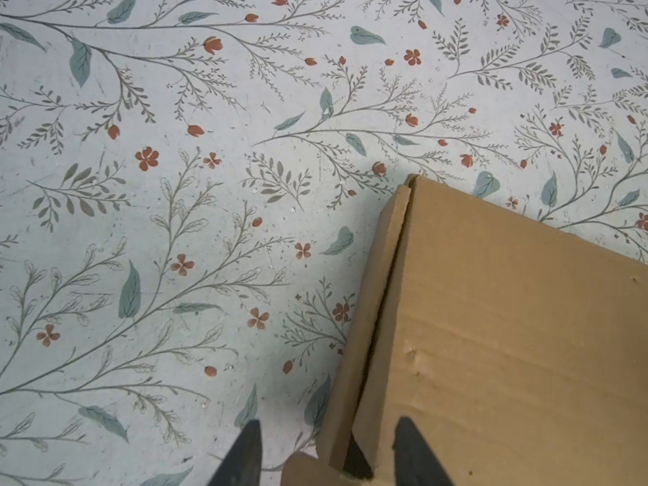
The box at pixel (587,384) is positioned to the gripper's right.
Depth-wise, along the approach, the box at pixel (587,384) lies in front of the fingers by 0.066 m.
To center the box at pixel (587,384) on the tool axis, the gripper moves 0.137 m right and 0.053 m down.
